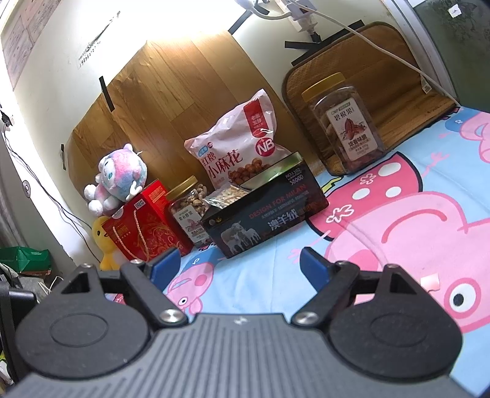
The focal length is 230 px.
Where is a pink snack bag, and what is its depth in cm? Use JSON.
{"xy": [239, 147], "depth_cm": 49.6}
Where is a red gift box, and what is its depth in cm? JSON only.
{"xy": [140, 228], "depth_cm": 54.8}
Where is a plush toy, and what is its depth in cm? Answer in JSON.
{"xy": [123, 171], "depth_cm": 52.9}
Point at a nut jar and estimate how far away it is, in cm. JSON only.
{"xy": [187, 208], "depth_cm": 51.0}
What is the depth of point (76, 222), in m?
0.78
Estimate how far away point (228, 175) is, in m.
0.52
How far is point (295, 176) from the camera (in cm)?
33.2
